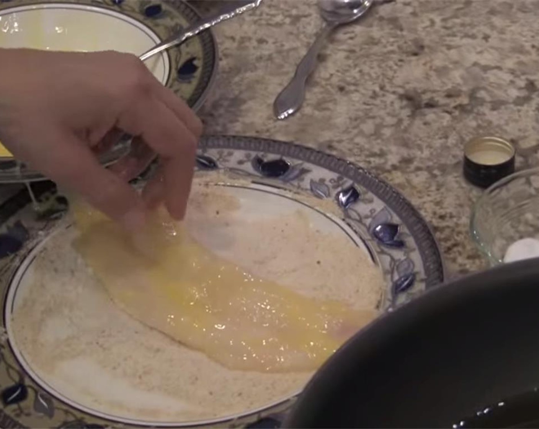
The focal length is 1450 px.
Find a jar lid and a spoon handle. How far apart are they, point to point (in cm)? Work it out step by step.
Jar lid: pixel (487, 160), depth ≈ 100.7 cm
Spoon handle: pixel (300, 79), depth ≈ 110.0 cm
Gap across the image ≈ 14.4 cm
Depth gap = 110.0 − 100.7 = 9.3 cm
Distance = √(gap across the image² + depth gap²) = √(14.4² + 9.3²) = 17.1 cm
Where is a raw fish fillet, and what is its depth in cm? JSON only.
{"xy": [211, 298], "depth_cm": 93.2}
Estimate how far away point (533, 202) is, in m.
0.976
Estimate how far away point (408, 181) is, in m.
1.008
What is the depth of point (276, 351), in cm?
89.7
